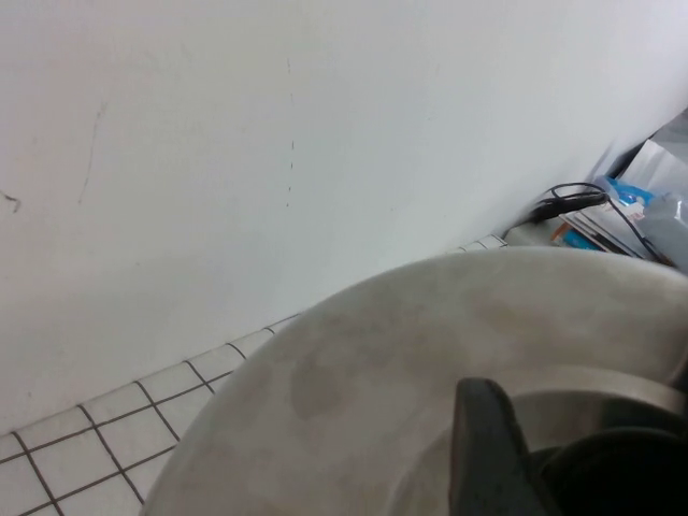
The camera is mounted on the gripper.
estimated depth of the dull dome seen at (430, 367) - 6.4 inches
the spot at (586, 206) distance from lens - 36.3 inches
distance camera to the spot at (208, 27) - 13.1 inches
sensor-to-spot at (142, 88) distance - 13.1 inches
